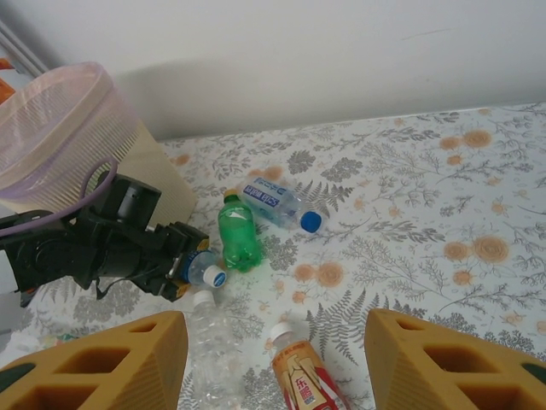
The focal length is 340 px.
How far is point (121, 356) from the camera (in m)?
0.070
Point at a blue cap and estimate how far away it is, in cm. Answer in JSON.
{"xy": [310, 222], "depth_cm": 52.5}
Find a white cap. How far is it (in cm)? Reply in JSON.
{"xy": [217, 278], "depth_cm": 52.6}
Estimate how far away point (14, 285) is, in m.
0.322
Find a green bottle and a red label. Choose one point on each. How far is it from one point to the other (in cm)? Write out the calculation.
Green bottle: at (237, 235), depth ≈ 54.2 cm
Red label: at (303, 376), depth ≈ 37.7 cm
Offset in the image plane ≈ 17.1 cm
Depth offset = 54.2 - 37.7 = 16.5 cm
Total distance = √(offset in the image plane² + depth offset²) = √(17.1² + 16.5²) = 23.8 cm
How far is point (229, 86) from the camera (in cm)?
75.3
